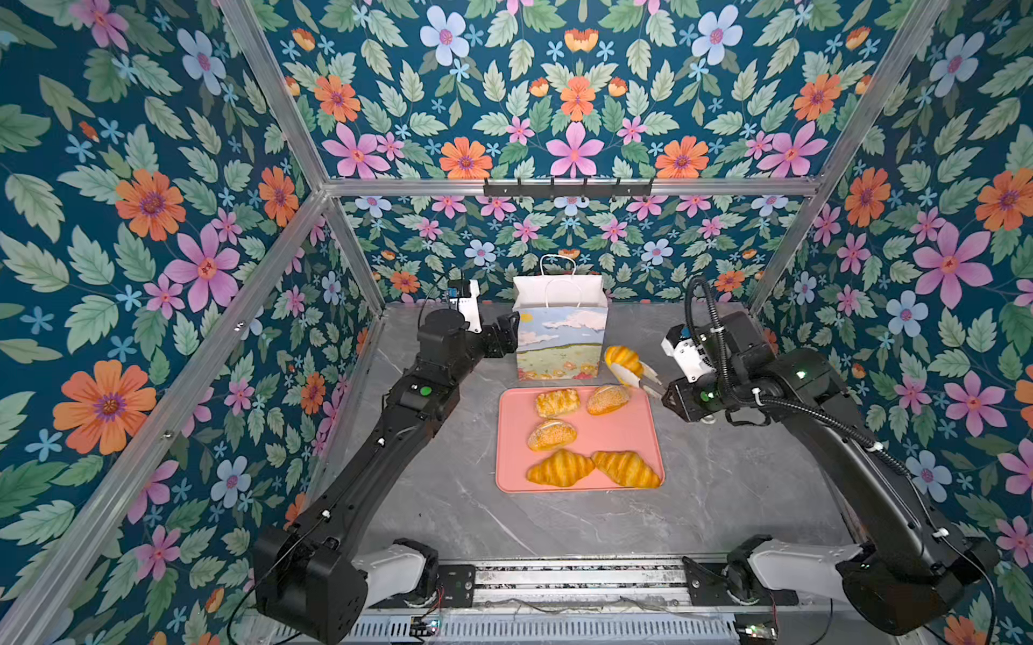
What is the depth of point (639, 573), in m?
0.78
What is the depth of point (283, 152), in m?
0.84
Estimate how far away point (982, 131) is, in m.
0.61
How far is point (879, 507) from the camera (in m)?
0.41
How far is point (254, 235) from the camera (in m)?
0.77
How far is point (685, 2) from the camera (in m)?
0.69
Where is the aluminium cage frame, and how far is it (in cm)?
(113, 497), 48.5 cm
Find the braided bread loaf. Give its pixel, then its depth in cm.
(550, 404), 96.3 cm
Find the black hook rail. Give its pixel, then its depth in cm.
(552, 188), 92.3 cm
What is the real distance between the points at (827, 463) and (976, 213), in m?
0.53
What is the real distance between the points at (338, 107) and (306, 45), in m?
0.11
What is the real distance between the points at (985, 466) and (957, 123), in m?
0.56
